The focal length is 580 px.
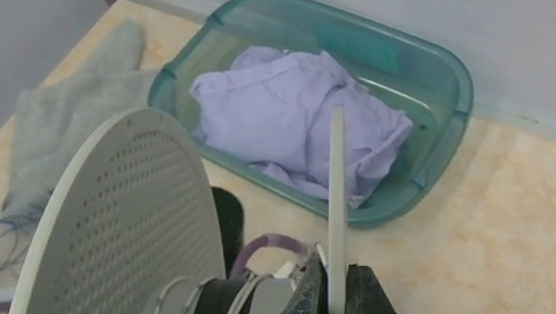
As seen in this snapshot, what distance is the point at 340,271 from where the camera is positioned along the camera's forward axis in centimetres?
12.6

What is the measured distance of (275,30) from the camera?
0.81 m

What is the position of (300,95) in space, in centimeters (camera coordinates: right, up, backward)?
(2.7, 6.8, -66.0)

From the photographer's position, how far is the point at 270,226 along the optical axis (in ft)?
2.27

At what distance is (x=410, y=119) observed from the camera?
714mm

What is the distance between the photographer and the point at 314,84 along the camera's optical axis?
0.67 m

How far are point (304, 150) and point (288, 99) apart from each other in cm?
6.0

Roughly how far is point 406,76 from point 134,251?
59.8 centimetres

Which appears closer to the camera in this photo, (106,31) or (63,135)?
(63,135)

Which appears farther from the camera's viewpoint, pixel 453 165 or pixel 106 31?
pixel 106 31

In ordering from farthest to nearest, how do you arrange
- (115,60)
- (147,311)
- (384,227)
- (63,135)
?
(115,60) > (63,135) > (384,227) > (147,311)

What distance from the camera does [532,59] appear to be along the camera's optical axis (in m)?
0.62

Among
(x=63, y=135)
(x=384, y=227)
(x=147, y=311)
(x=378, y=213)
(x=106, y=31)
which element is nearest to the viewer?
(x=147, y=311)

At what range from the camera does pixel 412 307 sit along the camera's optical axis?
23.41 inches

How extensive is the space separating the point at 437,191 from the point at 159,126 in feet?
1.72

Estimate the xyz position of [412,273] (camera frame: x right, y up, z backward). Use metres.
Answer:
(0.147, -0.128, -0.615)

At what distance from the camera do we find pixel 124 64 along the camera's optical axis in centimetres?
88.0

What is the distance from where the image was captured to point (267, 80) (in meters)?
0.69

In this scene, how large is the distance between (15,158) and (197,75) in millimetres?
276

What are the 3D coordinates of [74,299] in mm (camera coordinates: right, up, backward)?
(-47, -34, -141)

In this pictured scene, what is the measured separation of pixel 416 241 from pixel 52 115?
52.5 cm

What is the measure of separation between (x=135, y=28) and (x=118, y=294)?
79.8cm
